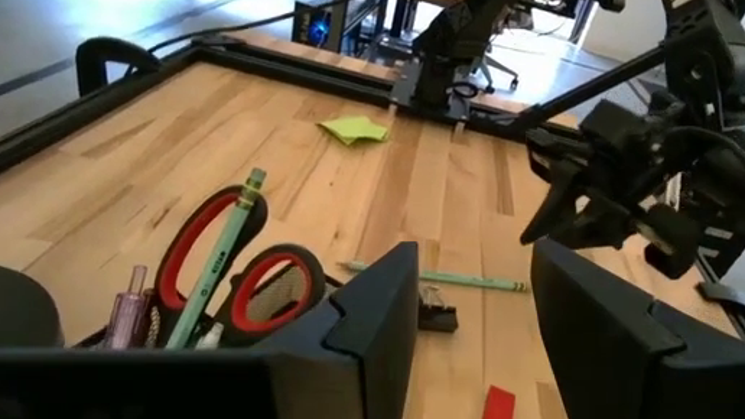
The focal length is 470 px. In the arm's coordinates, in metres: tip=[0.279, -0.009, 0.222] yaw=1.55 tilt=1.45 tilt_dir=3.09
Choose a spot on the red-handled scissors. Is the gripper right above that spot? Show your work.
Red-handled scissors: pixel (315, 273)
Going straight down, the gripper lands: below the picture
Offset right in the picture ~ -0.047 m
Offset up in the picture ~ 0.086 m
Picture right, in the arm's axes = (cos(yaw), sin(yaw)) = (cos(1.55), sin(1.55)) = (0.021, 1.000)
Picture up, in the arm's axes = (-sin(yaw), cos(yaw)) = (-1.000, 0.021)
Move = offset right * picture right + offset up * picture up = -0.047 * (0.021, 1.000) + 0.086 * (-1.000, 0.021) = (-0.087, -0.045) m
Goal = tip + move = (0.279, -0.009) + (-0.087, -0.045) = (0.192, -0.054) m
Length of the move = sqrt((-0.087)**2 + (-0.045)**2) = 0.098 m
Lined up (within 0.02 m)? 0.098 >= 0.02, so no
